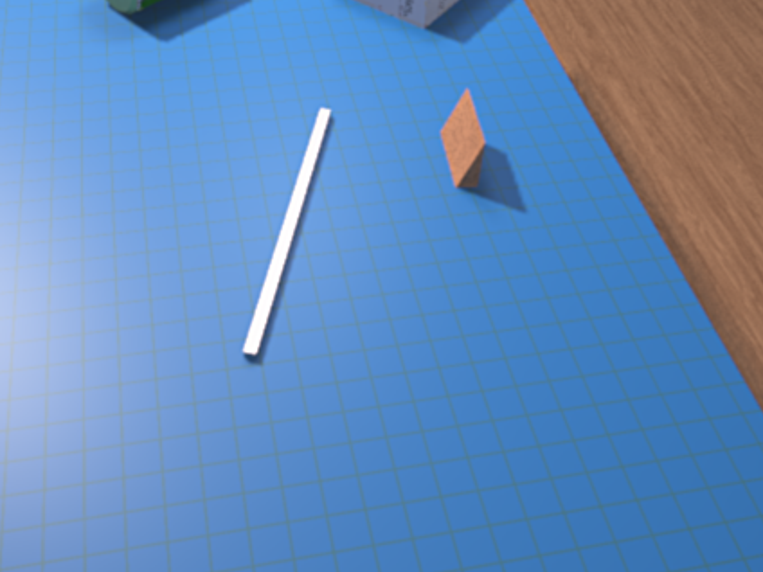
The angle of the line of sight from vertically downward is 41°.
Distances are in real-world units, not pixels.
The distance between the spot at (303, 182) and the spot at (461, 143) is 14 cm.
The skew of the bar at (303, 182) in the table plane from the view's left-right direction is 81°.
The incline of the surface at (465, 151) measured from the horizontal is 69°.
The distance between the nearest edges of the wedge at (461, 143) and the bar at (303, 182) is 10 cm.
